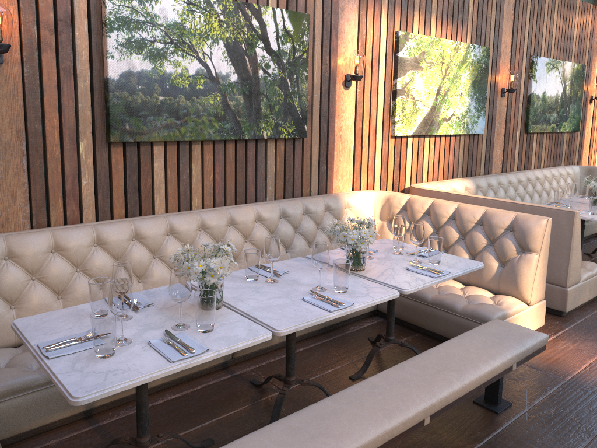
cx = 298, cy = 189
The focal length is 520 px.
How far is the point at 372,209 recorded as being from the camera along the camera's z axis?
4664 mm

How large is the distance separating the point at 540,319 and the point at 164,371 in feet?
9.65

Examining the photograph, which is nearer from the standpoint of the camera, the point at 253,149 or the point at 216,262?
the point at 216,262

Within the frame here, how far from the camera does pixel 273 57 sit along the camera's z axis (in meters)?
3.96

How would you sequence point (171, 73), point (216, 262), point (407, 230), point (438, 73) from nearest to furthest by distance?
1. point (216, 262)
2. point (171, 73)
3. point (407, 230)
4. point (438, 73)

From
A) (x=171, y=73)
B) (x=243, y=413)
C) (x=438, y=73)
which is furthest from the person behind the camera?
(x=438, y=73)

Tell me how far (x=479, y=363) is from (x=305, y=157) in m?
2.36

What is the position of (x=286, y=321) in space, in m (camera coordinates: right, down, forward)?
(-0.05, 0.57, 2.22)

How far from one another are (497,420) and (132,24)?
3.09 m

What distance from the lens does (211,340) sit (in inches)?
79.2

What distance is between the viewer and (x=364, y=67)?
474 centimetres

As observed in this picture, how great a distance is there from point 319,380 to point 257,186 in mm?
1620

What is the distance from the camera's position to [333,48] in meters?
4.44

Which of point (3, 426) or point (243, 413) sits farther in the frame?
point (243, 413)

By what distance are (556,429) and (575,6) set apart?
21.7 feet

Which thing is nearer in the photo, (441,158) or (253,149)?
(253,149)

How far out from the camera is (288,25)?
4018 millimetres

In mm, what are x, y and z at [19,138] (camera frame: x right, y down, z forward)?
(-1606, -291, 2970)

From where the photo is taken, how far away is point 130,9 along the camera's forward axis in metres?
3.21

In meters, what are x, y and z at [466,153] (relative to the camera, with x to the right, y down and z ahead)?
(1.96, -0.41, 6.00)

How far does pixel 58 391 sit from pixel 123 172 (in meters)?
1.40

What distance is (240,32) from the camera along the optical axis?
3.75 m

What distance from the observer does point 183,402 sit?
9.14 ft
